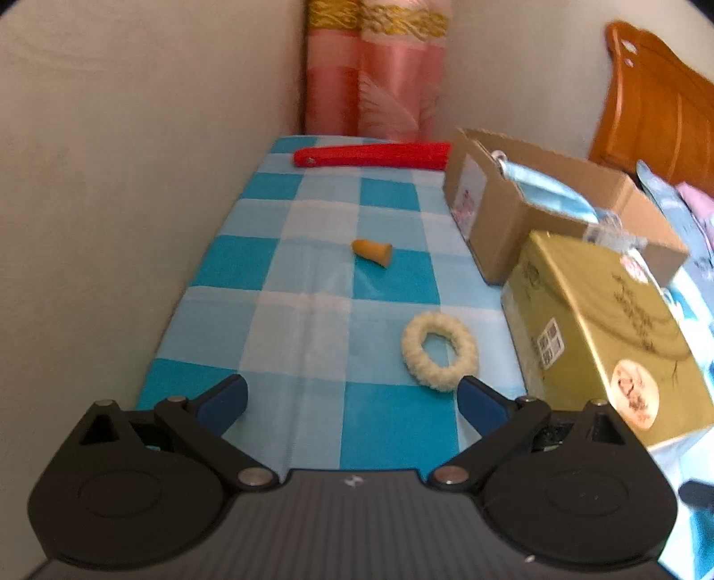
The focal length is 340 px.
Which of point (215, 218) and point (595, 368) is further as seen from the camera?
point (215, 218)

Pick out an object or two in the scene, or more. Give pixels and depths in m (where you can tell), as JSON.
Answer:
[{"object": "blue-and-white checked tablecloth", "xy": [277, 268], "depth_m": 0.212}, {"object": "small orange foam earplug", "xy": [373, 251], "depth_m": 0.216}, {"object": "fluffy cream scrunchie ring", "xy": [440, 351]}]

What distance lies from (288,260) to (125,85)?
0.491 feet

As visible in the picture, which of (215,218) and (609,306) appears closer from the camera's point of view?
(609,306)

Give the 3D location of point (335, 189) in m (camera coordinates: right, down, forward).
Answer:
(-0.016, -0.098, 0.291)

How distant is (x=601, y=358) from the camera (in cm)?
10.2

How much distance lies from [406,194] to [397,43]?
0.24m

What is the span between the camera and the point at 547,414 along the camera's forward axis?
0.250 ft

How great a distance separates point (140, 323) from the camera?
0.477ft

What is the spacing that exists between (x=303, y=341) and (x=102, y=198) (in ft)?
0.40

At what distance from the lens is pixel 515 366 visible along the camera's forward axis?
16.8cm

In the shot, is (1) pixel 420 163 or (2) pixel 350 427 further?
(1) pixel 420 163

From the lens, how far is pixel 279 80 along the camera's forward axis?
1.108 ft

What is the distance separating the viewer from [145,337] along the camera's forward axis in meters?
0.15

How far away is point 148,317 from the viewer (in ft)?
0.51

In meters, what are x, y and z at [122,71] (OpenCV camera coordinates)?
(-0.100, -0.098, 0.092)

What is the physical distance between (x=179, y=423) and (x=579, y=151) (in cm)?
136.2

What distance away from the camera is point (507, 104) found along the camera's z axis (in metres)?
0.87
